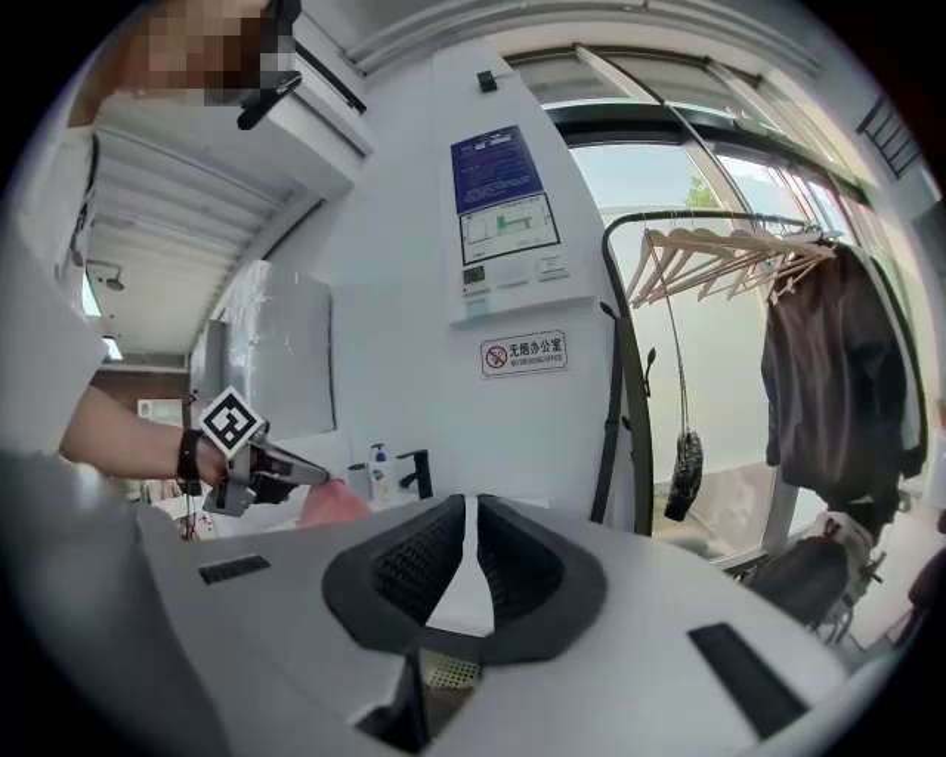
A gripper closing on the no-smoking office sign needs an opening of about 10.9 centimetres.
Seen from the camera, the printed notice lies at a depth of 61.7 centimetres.
The longest measurement of the no-smoking office sign is around 25.5 centimetres.
